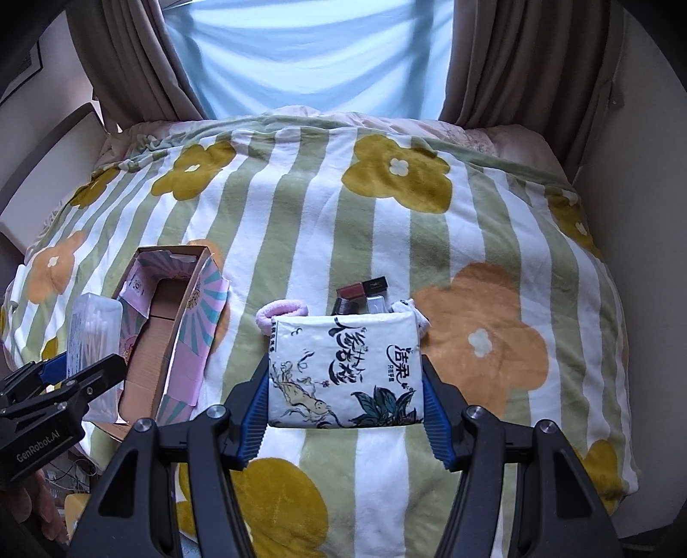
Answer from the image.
The depth of the bed at x=300, y=223 is 49.5 cm.
The estimated depth of the tissue pack at x=345, y=371 from the camera is 9.8 cm.
Of the two, pixel x=127, y=309 and pixel x=418, y=148, the farther is pixel x=418, y=148.
